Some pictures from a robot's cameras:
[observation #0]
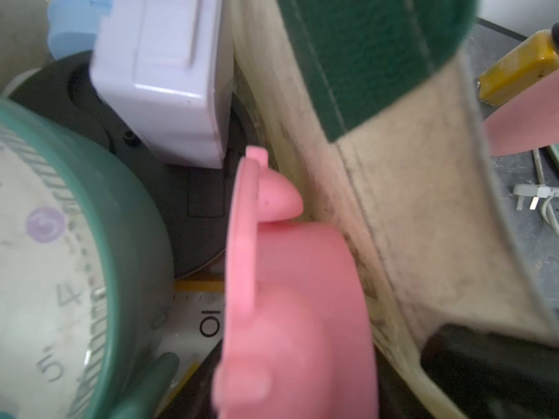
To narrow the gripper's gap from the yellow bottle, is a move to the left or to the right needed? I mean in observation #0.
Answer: Right
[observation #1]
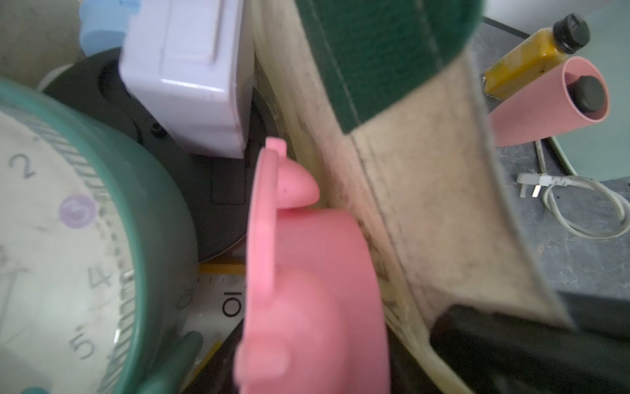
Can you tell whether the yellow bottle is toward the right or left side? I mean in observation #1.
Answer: Right
